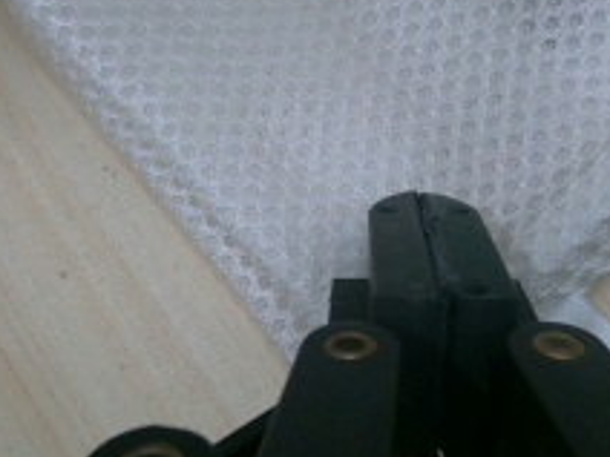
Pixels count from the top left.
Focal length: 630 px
| depth of the spot at (435, 288) | 7.1 cm. |
| distance from camera to the spot at (539, 337) | 6.5 cm. |
| distance camera to the spot at (269, 274) | 10.4 cm. |
